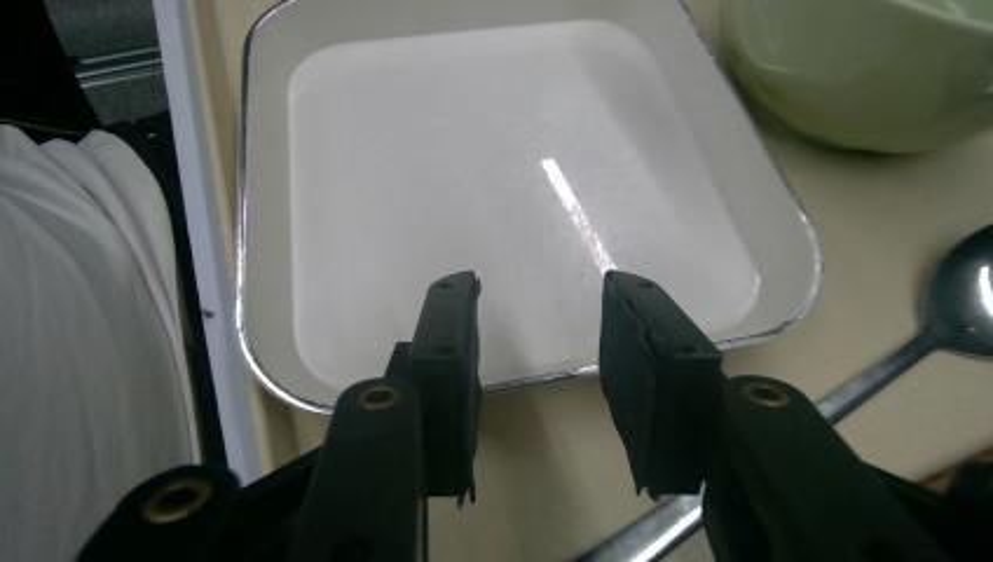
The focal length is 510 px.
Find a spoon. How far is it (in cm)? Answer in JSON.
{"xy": [956, 331], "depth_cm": 14.1}
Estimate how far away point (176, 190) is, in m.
0.249
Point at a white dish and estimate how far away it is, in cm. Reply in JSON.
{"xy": [511, 139], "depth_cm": 17.2}
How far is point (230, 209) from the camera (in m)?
0.151
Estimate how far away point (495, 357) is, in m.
0.138
